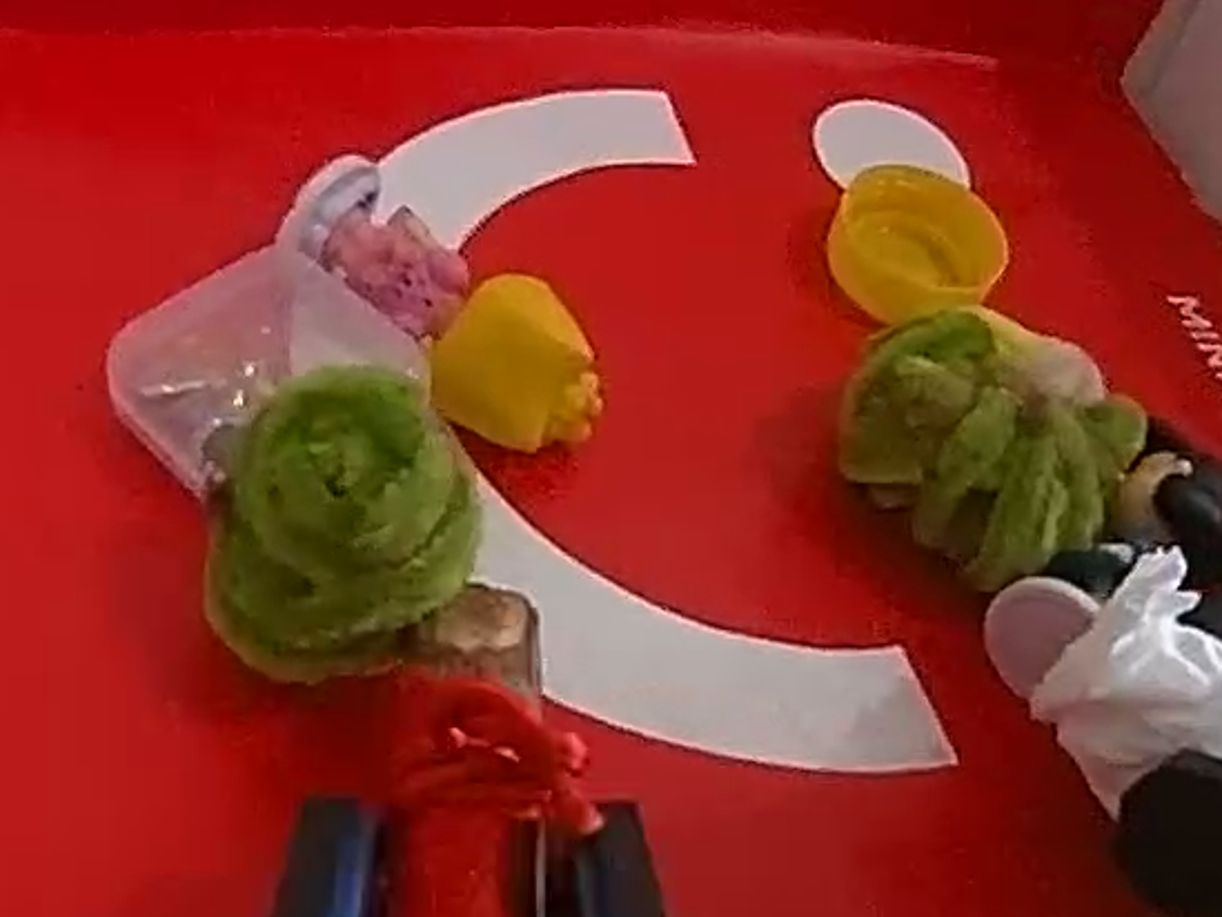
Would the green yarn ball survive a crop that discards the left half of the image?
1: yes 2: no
2
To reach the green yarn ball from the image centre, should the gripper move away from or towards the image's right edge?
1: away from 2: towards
1
